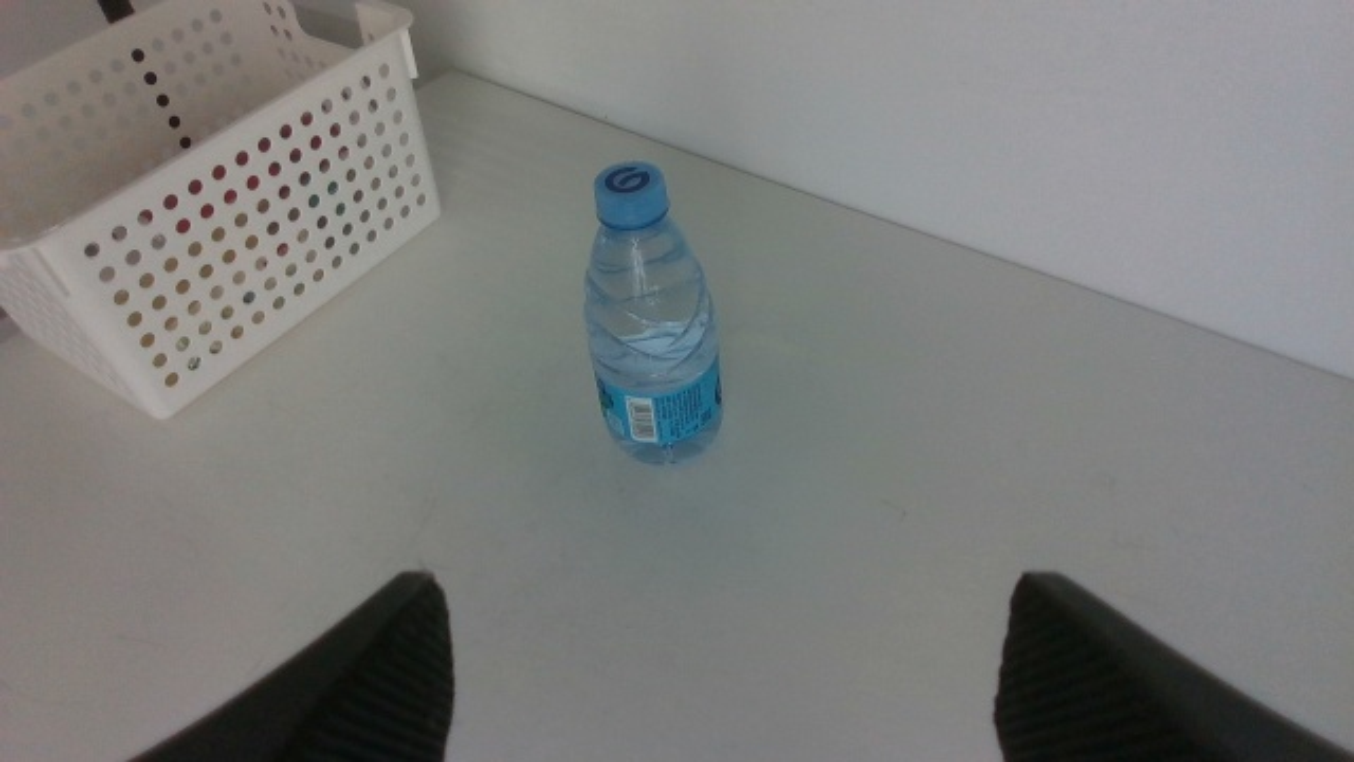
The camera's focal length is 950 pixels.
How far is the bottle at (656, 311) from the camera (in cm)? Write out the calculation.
Physical size: about 6.2 cm
Opposite edges: (587, 323), (712, 302)
Apparent size = sqrt((712 - 587)^2 + (323 - 302)^2) = 127 px
Depth = focal length * physical size / apparent size = 950 * 6.2 / 127 = 46.4 cm
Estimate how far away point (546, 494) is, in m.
0.51
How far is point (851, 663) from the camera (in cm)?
42.3
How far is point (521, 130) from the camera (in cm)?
76.2
